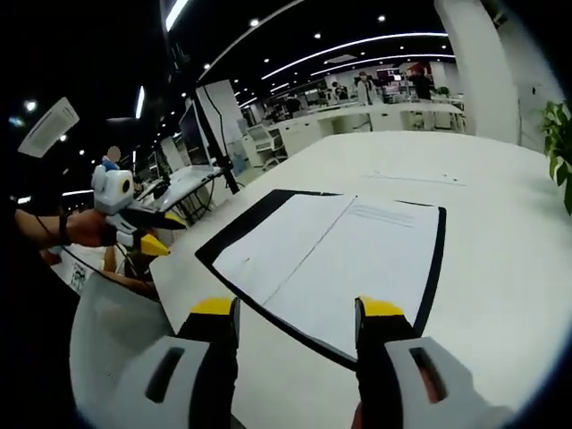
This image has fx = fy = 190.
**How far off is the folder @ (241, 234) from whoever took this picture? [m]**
Depth: 0.436 metres.

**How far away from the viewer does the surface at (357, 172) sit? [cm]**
Roughly 52.4 centimetres from the viewpoint.

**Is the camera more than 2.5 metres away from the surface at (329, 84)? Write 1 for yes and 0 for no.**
1

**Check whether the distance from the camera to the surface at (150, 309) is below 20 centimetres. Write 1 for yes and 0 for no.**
0

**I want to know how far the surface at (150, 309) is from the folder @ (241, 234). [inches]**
approx 11.0 inches

